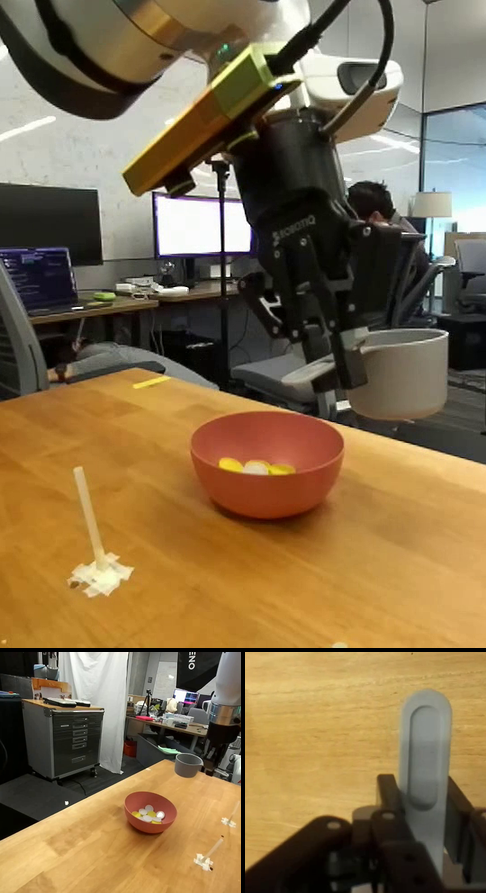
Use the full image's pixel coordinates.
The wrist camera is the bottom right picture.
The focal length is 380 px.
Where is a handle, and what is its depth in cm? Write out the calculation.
Position in the image: (426, 748)
Edge pixels: (398, 781), (448, 783)
Size in pixels = √((448 - 398)² + (783 - 781)²) = 50 px
Real size ≈ 1.9 cm
Depth = focal length · real size / size in pixels = 380 · 1.9 / 50 = 14.4 cm
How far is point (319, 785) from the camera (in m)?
0.399
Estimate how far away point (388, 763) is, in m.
0.366
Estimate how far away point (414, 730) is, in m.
0.144
